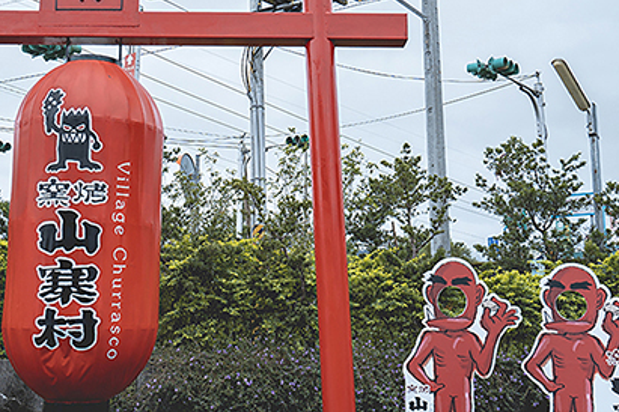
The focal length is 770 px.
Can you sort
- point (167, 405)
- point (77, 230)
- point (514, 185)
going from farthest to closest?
point (514, 185), point (167, 405), point (77, 230)

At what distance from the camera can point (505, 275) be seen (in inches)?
382

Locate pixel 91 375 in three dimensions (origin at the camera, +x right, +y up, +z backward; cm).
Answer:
(-157, -121, -557)

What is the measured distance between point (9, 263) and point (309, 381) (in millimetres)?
3751

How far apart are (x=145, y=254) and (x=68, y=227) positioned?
24.1 inches

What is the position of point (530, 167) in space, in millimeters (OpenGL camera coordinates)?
(2942, 524, -10476)

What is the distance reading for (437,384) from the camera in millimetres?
6485

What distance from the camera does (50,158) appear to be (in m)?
5.70

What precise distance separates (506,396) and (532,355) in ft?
6.89

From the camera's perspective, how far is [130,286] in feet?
18.7

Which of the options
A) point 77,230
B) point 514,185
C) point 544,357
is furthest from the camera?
point 514,185

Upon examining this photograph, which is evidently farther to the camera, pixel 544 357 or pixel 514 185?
pixel 514 185

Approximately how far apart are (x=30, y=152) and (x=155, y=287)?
1415 mm

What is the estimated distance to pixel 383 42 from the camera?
258 inches

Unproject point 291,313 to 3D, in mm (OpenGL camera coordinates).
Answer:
(-229, -1300, -9510)

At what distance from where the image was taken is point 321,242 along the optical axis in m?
6.33

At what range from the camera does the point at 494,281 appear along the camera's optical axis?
32.0ft

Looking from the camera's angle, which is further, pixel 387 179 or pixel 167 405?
pixel 387 179

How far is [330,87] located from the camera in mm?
6450

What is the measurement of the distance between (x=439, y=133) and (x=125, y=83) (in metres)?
7.49

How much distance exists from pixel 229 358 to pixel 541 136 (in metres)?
9.48

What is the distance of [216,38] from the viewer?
21.3 ft

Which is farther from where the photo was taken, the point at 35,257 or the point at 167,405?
the point at 167,405
